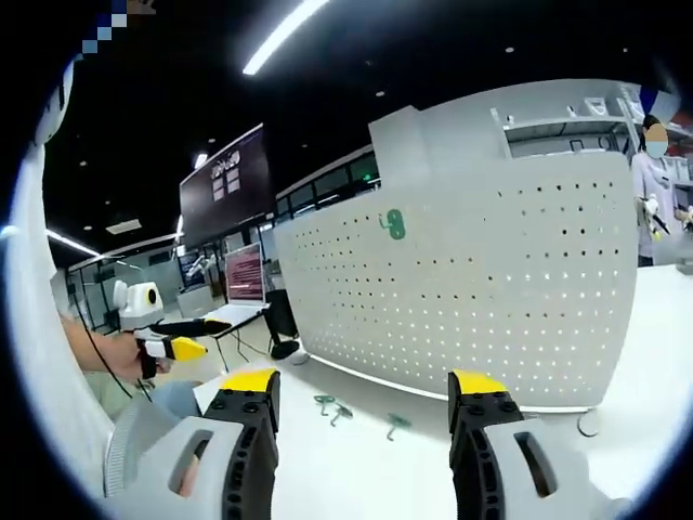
I want to know how far pixel 316,311 is from the camera. (in millimeters)
525 mm

From where the camera sits, does pixel 497,141 lie nearer than pixel 427,202? Write 1 for yes and 0 for no.
0

Checking: how far is pixel 427,202 from pixel 344,369? (in millimeters)
424 mm

I want the one farther from the camera, pixel 425,174 or pixel 344,369.
pixel 425,174

